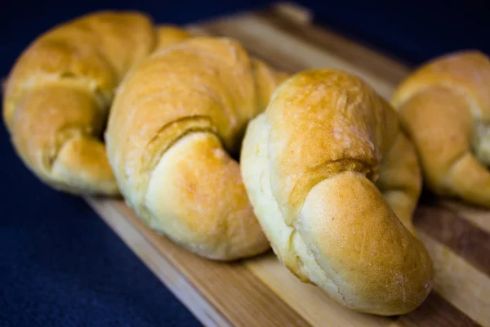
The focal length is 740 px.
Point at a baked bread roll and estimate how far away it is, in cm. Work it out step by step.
Pixel: (338, 192)
Opposite edges: (291, 77), (389, 315)
Span in the image = sqrt((389 - 291)^2 + (315 - 77)^2) = 257 px
True span ≈ 9.5 cm
Distance = focal length * true span / span in the image = 740 * 9.5 / 257 = 27.4 cm
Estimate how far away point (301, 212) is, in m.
0.268
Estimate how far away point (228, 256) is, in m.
0.302
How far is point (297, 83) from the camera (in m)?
0.294
